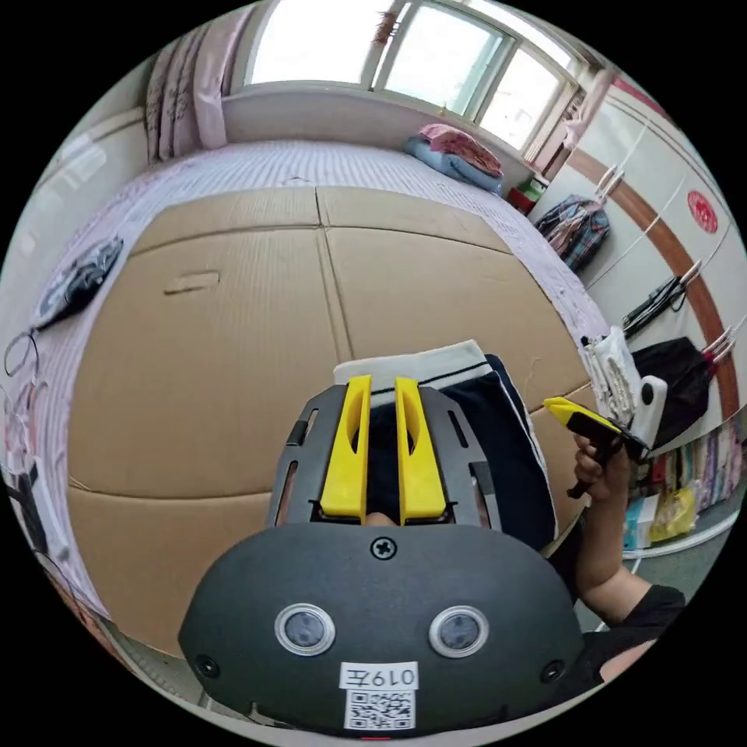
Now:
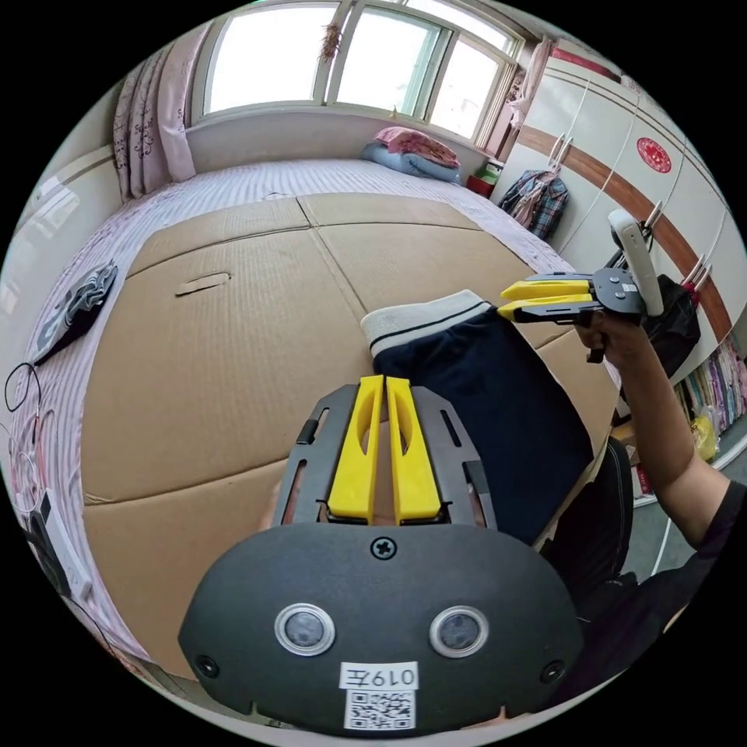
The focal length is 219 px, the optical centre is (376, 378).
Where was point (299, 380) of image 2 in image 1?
[263, 419]
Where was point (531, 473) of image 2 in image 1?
hidden
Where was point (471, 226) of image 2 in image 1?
[500, 247]
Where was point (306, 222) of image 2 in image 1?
[317, 219]
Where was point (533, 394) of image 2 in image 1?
[510, 471]
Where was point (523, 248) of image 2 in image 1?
[551, 280]
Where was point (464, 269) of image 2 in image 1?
[478, 302]
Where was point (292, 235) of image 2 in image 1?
[297, 235]
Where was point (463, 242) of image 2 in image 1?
[486, 267]
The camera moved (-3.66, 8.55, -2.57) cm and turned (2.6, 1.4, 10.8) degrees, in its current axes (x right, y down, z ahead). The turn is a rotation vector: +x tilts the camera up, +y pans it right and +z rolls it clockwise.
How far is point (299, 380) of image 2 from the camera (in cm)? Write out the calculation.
Match in image 1: (263, 419)
Lens distortion: too large to triangulate
Depth by eye ≈ 26.7 cm
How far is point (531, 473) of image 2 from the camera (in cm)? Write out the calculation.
Match in image 1: hidden, so can't triangulate
Depth by eye ≈ 24.4 cm
